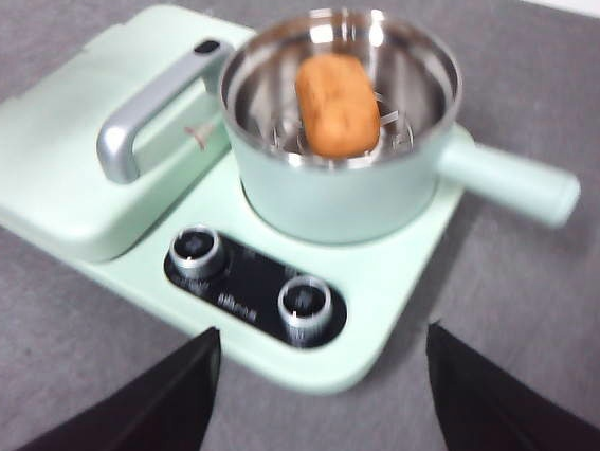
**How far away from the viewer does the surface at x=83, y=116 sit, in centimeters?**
Looks like 38.4 centimeters.

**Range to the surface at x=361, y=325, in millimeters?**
It's roughly 299 millimeters from the lens.

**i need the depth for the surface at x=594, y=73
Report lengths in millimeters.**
511 millimeters, roughly.

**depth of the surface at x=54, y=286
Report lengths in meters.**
That's 0.398 meters.

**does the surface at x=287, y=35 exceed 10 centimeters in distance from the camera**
yes

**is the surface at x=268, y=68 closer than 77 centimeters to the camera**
yes

